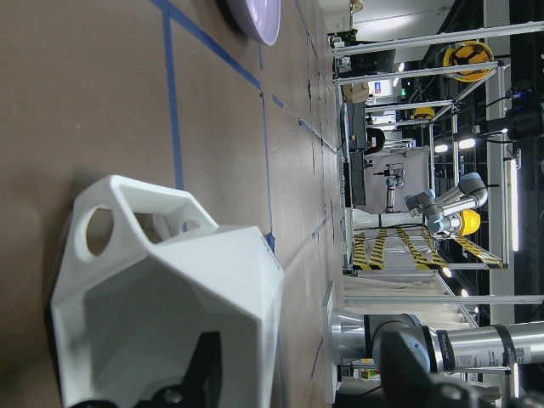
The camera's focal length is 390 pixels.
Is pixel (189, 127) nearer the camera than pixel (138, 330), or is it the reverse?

pixel (138, 330)

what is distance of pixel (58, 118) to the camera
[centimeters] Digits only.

14.8

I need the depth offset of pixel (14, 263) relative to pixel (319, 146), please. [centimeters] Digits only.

-98.8

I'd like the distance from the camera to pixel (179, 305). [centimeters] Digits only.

14.4

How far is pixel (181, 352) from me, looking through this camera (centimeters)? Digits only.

14.5

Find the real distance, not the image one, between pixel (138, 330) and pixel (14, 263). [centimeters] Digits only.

5.2

